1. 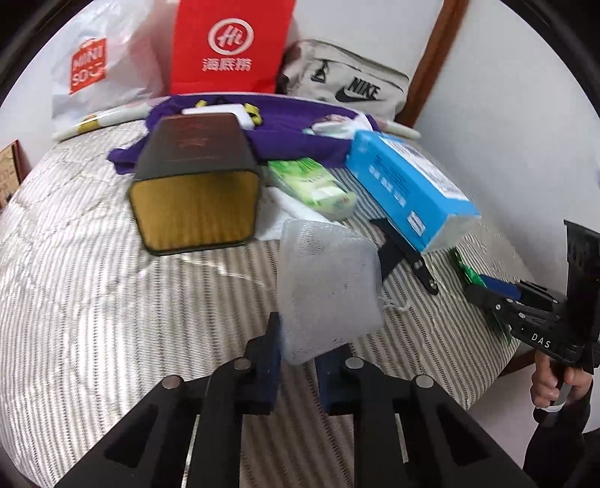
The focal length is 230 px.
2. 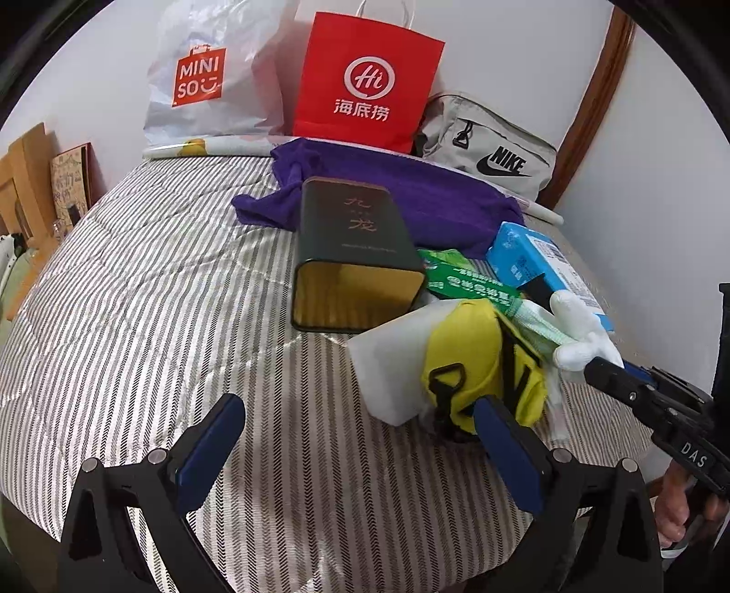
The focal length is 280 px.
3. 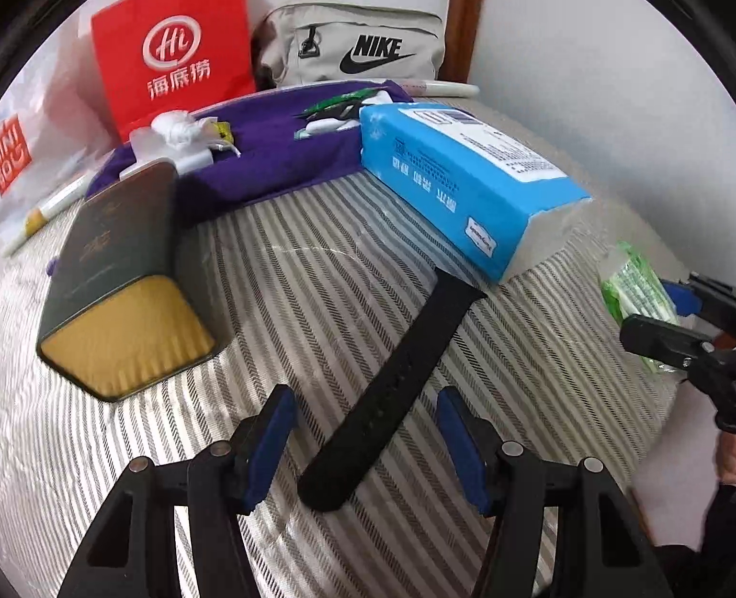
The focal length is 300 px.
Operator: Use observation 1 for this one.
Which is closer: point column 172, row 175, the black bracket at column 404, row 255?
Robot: point column 172, row 175
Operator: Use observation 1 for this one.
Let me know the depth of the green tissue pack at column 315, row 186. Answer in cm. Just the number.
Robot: 18.9
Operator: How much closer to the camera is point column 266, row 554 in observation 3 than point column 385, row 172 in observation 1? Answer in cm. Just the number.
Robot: 13.8
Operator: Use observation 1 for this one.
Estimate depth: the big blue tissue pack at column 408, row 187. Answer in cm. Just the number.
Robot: 19.3
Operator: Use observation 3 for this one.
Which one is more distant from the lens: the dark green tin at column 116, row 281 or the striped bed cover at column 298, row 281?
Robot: striped bed cover
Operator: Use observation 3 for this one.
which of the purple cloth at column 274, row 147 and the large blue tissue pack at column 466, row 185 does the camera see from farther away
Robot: purple cloth
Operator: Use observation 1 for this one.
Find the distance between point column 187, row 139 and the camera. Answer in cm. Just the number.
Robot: 13.0
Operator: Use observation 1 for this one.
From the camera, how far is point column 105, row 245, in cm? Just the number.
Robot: 13.7
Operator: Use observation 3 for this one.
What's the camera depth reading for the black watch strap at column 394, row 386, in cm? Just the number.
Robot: 12.6
